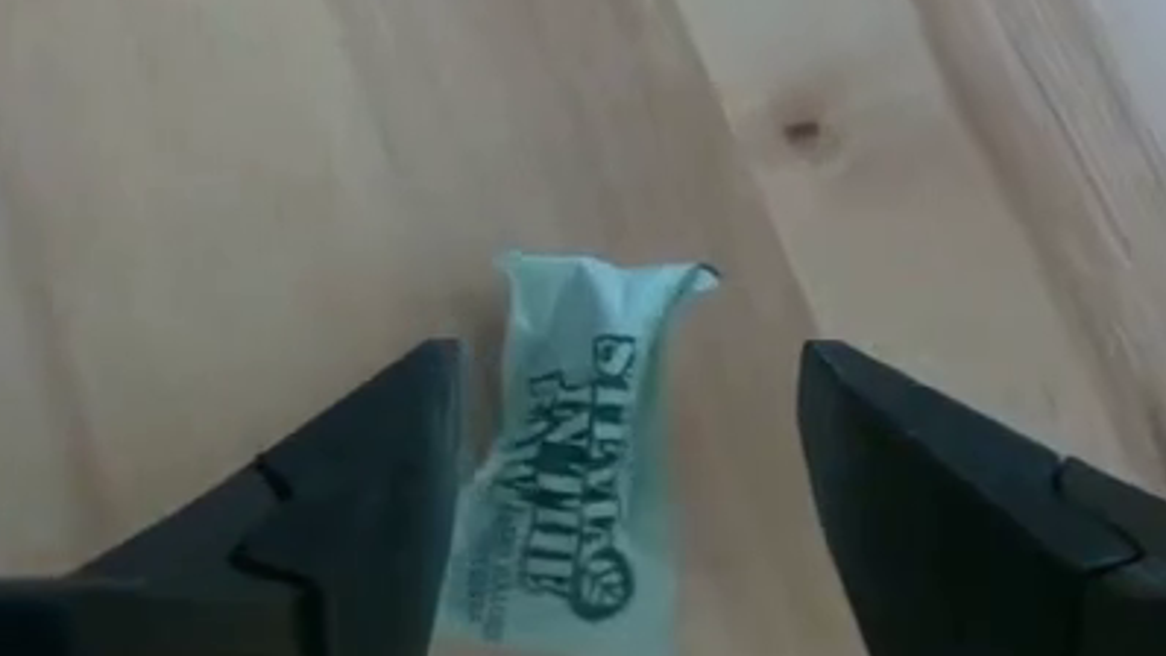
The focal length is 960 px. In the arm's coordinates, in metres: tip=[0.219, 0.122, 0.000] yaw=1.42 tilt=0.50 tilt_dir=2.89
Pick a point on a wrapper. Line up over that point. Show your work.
Wrapper: pixel (575, 452)
Spot straight below the gripper: (648, 390)
Gap right in the picture ≈ -0.009 m
Gap up in the picture ≈ -0.007 m
Picture right, in the arm's axes = (cos(yaw), sin(yaw)) = (cos(1.42), sin(1.42)) = (0.150, 0.989)
Picture up, in the arm's axes = (-sin(yaw), cos(yaw)) = (-0.989, 0.150)
Move = gap right * picture right + gap up * picture up = -0.009 * (0.150, 0.989) + (-0.007) * (-0.989, 0.150) = (0.006, -0.010) m
Target = tip + move = (0.219, 0.122) + (0.006, -0.010) = (0.225, 0.112) m
Length of the move = sqrt(0.006^2 + (-0.010)^2) = 0.012 m
Lined up before the move (within 0.02 m)? 0.012 < 0.02, so yes
